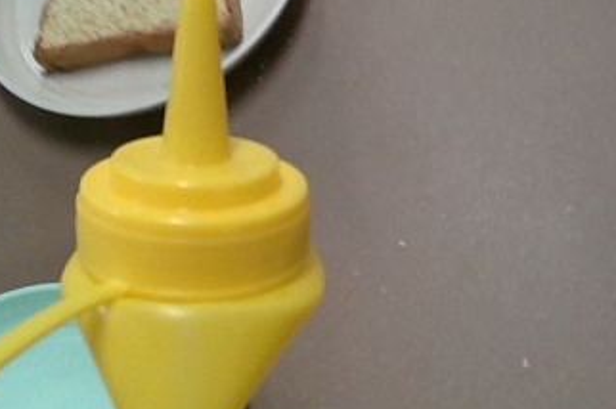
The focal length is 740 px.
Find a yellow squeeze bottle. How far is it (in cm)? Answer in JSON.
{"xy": [192, 218], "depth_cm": 10.6}
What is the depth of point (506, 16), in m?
0.361
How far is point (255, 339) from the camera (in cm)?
10.7
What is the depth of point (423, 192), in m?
0.333
